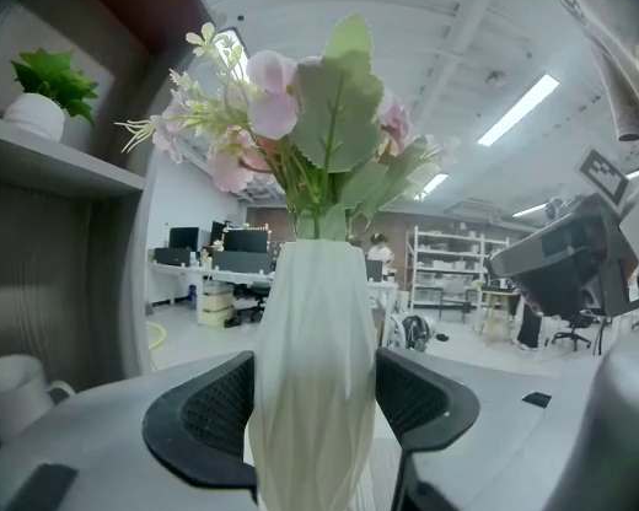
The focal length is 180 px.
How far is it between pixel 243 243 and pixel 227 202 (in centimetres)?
274.0

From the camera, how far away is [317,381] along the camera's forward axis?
67 millimetres

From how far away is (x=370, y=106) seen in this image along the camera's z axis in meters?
0.068

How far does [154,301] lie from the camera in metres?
2.429

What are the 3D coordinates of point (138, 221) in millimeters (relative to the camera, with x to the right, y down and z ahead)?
(-167, -33, 127)

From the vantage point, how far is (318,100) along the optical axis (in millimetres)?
66

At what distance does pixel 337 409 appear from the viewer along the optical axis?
0.065m

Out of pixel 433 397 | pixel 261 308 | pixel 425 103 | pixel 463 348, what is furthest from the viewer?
pixel 261 308

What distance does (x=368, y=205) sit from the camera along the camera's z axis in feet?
0.302

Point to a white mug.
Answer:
[15, 392]

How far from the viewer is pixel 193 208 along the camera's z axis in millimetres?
3191

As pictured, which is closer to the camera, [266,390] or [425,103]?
[266,390]

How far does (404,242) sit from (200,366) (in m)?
4.864

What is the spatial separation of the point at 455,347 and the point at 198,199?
5.045 meters

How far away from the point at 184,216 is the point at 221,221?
3.644ft

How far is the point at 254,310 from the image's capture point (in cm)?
285.5

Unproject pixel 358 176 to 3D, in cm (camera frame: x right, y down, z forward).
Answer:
(1.8, -3.6, 8.0)

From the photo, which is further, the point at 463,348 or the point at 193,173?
the point at 193,173
